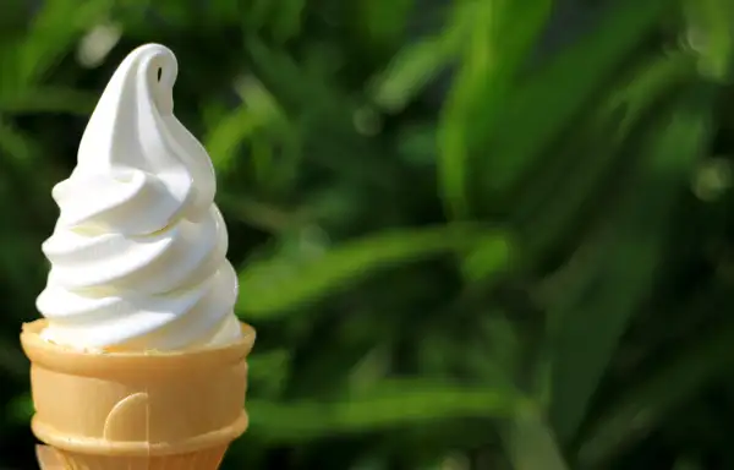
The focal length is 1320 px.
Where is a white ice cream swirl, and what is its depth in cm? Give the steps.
Position in the image: (140, 225)
Edges: (137, 348), (142, 47)
Size in the image = √((142 - 137)² + (348 - 47)²) = 301 px
Physical size ≈ 8.3 cm
Distance from the camera = focal length × physical size / size in the image = 1320 × 8.3 / 301 = 36.4 cm
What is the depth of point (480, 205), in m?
0.539
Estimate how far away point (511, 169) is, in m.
0.530
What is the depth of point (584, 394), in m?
0.526
